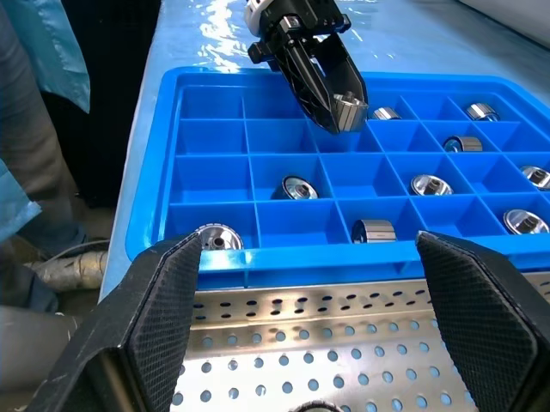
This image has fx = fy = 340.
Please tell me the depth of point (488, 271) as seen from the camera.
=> Approximately 7.2 centimeters
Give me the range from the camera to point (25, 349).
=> Approximately 34.2 centimeters
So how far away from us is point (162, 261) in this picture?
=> Approximately 7.6 centimeters
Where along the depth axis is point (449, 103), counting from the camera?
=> Approximately 36.1 centimeters
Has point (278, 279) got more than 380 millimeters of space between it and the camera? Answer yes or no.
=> No
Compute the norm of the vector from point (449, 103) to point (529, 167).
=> Approximately 10.4 centimeters
